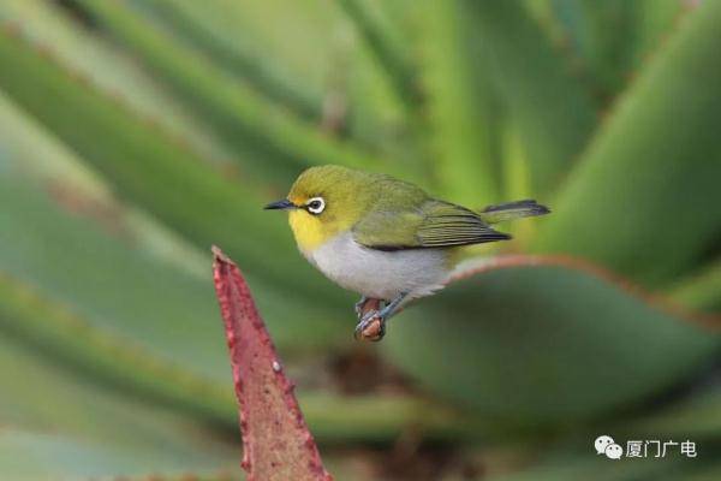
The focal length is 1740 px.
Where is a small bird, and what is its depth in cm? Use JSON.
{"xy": [386, 235], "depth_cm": 64.3}
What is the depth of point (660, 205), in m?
0.901
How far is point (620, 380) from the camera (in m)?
0.936
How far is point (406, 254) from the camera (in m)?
0.648
